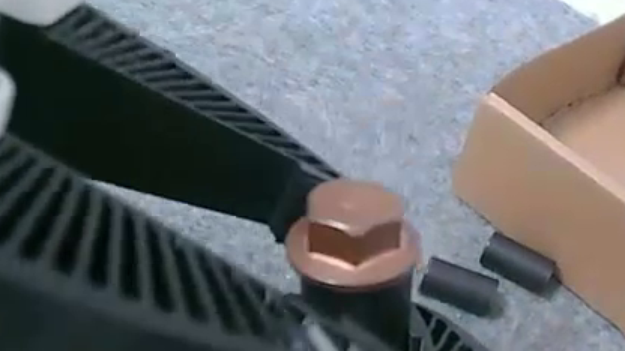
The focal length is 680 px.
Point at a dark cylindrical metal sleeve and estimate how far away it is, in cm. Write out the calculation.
Pixel: (448, 282)
Edges: (457, 307), (470, 270)
Size in the image = √((470 − 457)² + (307 − 270)²) = 39 px
Actual size ≈ 1.8 cm
Depth = focal length × actual size ÷ size in the image = 680 × 1.8 ÷ 39 = 31.4 cm
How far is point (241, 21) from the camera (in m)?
0.440
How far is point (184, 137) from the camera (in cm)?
11.4
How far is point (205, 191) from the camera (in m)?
0.121
